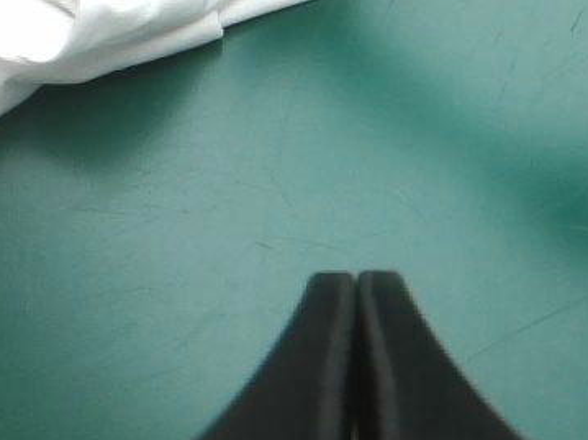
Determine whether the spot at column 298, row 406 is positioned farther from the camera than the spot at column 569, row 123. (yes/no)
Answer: No
